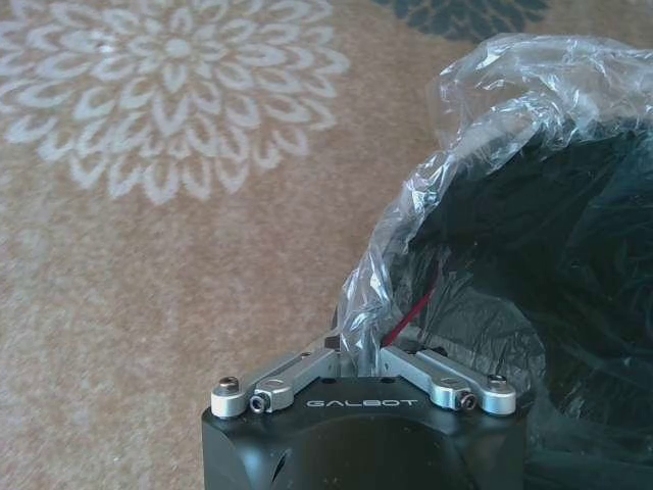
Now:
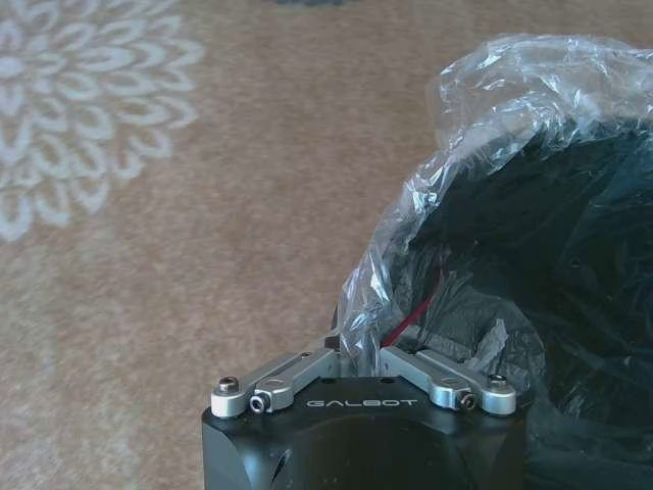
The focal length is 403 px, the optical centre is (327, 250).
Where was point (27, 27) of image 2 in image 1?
[198, 15]
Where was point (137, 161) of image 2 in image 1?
[276, 154]
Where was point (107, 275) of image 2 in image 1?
[235, 253]
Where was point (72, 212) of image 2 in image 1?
[213, 189]
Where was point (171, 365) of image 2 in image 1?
[281, 350]
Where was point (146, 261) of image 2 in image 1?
[271, 248]
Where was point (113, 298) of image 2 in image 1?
[237, 276]
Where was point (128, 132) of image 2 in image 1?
[271, 125]
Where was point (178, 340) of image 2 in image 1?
[289, 328]
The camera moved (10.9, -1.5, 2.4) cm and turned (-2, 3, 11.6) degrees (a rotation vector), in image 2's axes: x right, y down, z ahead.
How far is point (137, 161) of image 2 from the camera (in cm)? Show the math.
Same point in image 1: (276, 154)
Lens distortion: small
With the camera's turn undone = (276, 154) rotated by (2, -3, -11.6) degrees = (234, 153)
Parallax in x = 234 − 137 = 97 px
Pixels from centre = 234 − 327 = -93 px
Depth = (focal length × move right − pixels from centre × move ahead) ÷ parallax = (403 × 10.9 − (-93) × 2.4) ÷ 97 = (4392.7 − (-223.2)) ÷ 97 = 4615.9 ÷ 97 = 47.6 cm
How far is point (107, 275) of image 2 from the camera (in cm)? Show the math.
Same point in image 1: (235, 253)
Lens distortion: small
With the camera's turn undone = (235, 253) rotated by (2, -3, -11.6) degrees = (214, 260)
Parallax in x = 214 − 107 = 107 px
Pixels from centre = 214 − 327 = -113 px
Depth = (focal length × move right − pixels from centre × move ahead) ÷ parallax = (403 × 10.9 − (-113) × 2.4) ÷ 107 = (4392.7 − (-271.2)) ÷ 107 = 4663.9 ÷ 107 = 43.6 cm
